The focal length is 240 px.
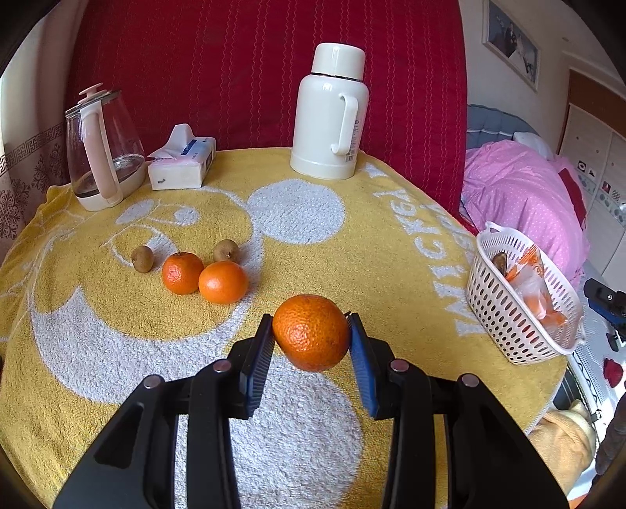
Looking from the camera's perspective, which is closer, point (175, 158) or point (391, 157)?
point (175, 158)

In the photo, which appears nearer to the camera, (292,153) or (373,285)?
(373,285)

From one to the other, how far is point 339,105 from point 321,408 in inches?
14.86

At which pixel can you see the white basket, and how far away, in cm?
[505,309], 15.7 cm

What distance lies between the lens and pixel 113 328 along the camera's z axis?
0.504 feet

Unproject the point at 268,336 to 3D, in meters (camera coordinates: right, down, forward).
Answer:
(-0.018, 0.035, 0.102)

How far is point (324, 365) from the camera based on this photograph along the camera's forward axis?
10.0 cm

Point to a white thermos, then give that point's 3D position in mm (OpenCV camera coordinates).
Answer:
(331,111), at (32, -225, 321)

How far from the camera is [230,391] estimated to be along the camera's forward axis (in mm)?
70

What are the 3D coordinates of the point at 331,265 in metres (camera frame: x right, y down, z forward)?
(0.022, 0.007, 0.246)

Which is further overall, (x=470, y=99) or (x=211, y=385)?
(x=470, y=99)

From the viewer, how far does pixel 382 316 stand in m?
0.205

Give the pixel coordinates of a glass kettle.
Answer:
(101, 144)

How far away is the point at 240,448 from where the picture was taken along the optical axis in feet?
0.370

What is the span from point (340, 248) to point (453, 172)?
101.3 centimetres

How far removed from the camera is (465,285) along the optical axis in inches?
9.58

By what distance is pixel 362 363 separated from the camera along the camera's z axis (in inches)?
3.29

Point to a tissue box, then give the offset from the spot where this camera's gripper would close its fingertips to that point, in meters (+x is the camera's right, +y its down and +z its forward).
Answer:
(182, 164), offset (-0.192, -0.175, 0.174)

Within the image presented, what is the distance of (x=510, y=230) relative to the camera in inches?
9.11

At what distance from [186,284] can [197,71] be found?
74.6 cm

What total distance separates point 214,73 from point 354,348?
2.734ft
